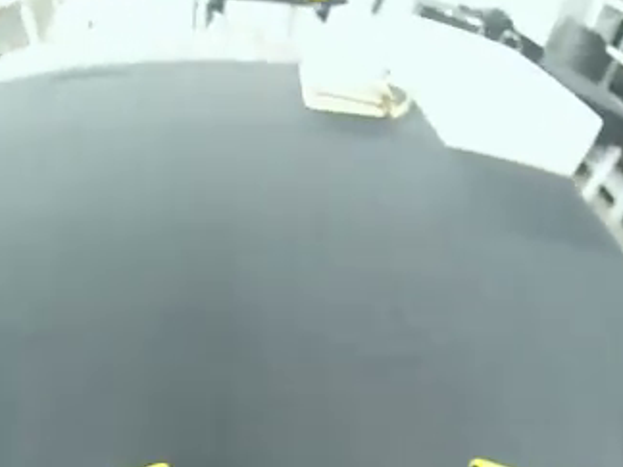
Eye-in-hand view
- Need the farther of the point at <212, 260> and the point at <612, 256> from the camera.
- The point at <612, 256>
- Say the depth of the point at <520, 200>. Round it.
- About 58cm
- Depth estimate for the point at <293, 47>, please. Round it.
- About 90cm
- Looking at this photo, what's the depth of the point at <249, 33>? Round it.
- About 95cm
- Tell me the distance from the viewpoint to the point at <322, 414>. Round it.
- About 28cm
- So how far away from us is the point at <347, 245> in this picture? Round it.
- About 42cm
